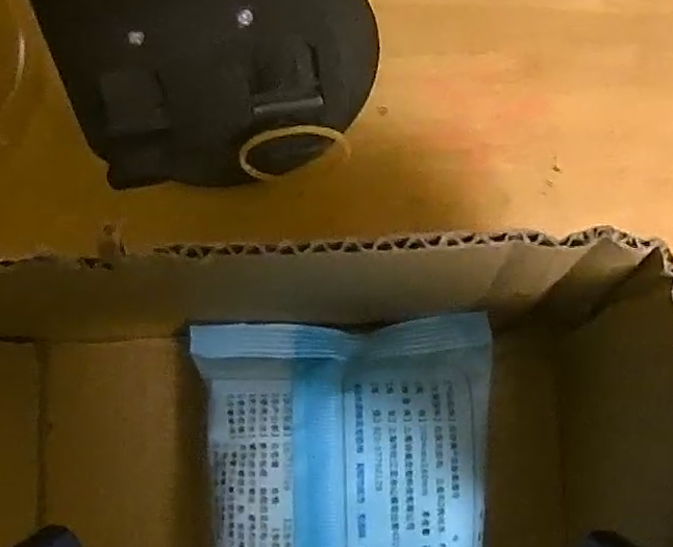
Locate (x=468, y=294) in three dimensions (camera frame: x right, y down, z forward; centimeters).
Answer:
(3.0, 0.5, 17.7)

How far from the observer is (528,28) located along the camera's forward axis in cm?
24.1

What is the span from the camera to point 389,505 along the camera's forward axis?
0.177 m

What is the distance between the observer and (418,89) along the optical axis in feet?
0.776

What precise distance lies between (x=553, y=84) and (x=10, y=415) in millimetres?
195

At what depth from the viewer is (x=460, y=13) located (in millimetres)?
243

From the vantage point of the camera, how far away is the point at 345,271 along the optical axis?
0.162 meters

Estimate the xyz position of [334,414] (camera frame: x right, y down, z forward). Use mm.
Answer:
(0, 34, 184)

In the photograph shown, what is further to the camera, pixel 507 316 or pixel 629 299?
pixel 507 316

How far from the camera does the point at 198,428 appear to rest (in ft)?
0.686

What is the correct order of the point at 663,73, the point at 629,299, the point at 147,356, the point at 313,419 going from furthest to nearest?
the point at 663,73, the point at 147,356, the point at 313,419, the point at 629,299

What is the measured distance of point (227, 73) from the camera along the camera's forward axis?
0.587ft

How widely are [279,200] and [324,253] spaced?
0.083 metres

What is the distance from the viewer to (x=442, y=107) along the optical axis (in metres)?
0.235

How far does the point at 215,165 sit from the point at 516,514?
0.122m

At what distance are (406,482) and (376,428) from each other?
0.015m

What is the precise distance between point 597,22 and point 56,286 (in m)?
0.189

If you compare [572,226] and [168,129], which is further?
[572,226]

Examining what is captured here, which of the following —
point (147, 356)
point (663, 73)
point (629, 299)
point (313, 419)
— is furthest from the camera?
point (663, 73)

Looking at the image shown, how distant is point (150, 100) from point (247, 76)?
25mm

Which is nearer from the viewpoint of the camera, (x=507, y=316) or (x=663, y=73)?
(x=507, y=316)

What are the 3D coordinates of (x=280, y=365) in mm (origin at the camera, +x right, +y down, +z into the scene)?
(-14, 23, 196)

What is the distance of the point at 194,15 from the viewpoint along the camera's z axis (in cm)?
16.6
